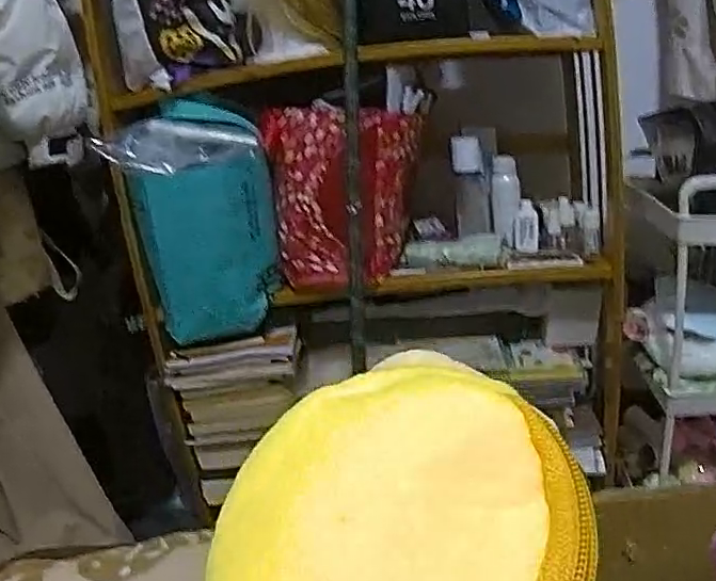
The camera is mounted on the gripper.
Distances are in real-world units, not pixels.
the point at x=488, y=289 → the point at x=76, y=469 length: 676 mm
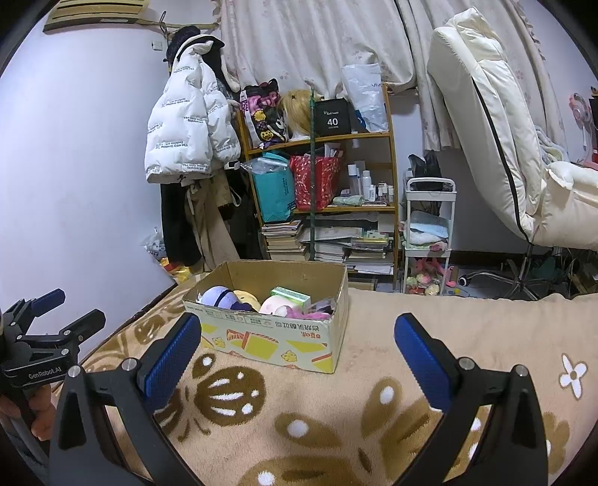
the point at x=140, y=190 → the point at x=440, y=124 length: 1596 mm
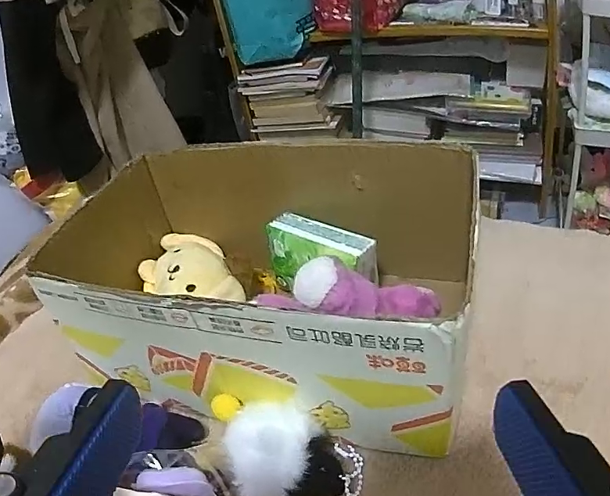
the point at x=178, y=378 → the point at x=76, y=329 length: 72 mm
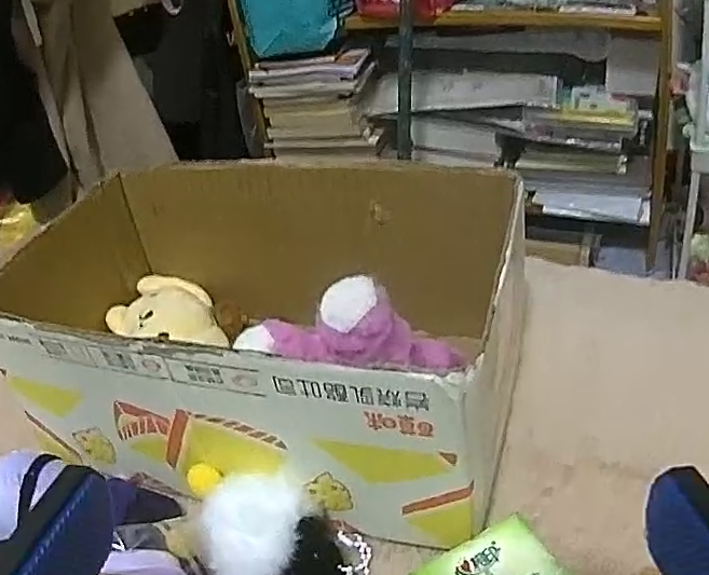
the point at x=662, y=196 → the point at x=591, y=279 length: 658 mm
